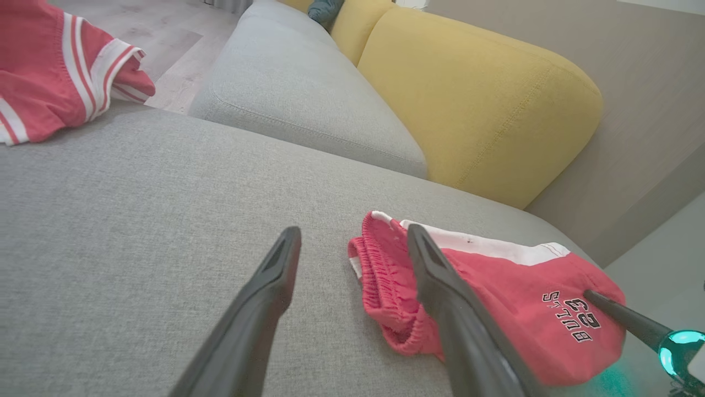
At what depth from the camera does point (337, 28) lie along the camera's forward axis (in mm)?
1937

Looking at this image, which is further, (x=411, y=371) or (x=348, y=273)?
(x=348, y=273)

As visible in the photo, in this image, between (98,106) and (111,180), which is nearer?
(111,180)

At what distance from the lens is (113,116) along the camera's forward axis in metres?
0.275

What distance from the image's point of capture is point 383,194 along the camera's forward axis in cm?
36.1

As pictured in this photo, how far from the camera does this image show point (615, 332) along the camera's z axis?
0.274m

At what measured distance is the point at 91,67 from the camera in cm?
25.3

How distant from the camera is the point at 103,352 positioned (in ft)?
0.424

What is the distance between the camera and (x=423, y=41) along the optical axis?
931mm

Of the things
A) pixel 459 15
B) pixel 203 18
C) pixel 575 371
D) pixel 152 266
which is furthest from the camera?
pixel 203 18

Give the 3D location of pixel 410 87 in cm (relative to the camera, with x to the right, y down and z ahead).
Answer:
(20.4, -43.2, 94.2)

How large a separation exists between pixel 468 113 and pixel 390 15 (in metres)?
0.922

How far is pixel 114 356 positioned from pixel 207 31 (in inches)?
99.94

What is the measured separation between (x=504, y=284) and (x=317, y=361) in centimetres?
21.4

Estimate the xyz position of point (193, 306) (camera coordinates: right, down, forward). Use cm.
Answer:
(-9.7, 5.9, 16.2)

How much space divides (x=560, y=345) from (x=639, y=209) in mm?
630

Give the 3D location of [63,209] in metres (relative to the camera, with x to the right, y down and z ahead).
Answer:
(-0.196, 0.000, 0.172)

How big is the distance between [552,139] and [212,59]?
5.825ft

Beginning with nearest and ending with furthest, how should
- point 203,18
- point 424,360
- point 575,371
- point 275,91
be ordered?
point 424,360
point 575,371
point 275,91
point 203,18

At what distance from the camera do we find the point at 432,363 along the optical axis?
199 mm

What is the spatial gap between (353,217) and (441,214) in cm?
15.7

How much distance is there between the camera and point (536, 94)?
1.857 feet

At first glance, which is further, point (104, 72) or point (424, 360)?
point (104, 72)
